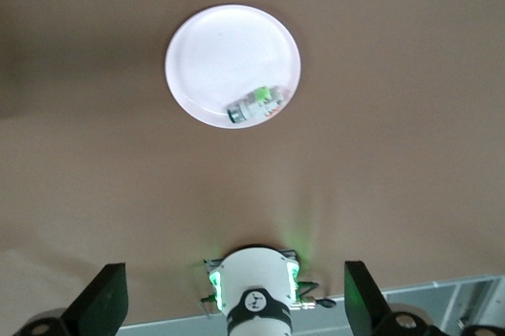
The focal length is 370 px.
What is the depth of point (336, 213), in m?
0.72
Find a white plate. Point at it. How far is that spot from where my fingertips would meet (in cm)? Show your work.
Where the fingertips would meet: pixel (236, 268), depth ≈ 16.4 cm
White plate: pixel (231, 51), depth ≈ 50.8 cm
Ahead = object depth − fingertip depth = 50.8 − 16.4 = 34.4 cm
Right of the fingertips ≈ -2.8 cm
Down from the fingertips ≈ -17.4 cm
Distance = √(ahead² + right² + down²) = √(34.4² + (-2.8)² + (-17.4)²) = 38.7 cm
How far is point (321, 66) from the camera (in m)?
0.54
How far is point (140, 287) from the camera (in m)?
0.80
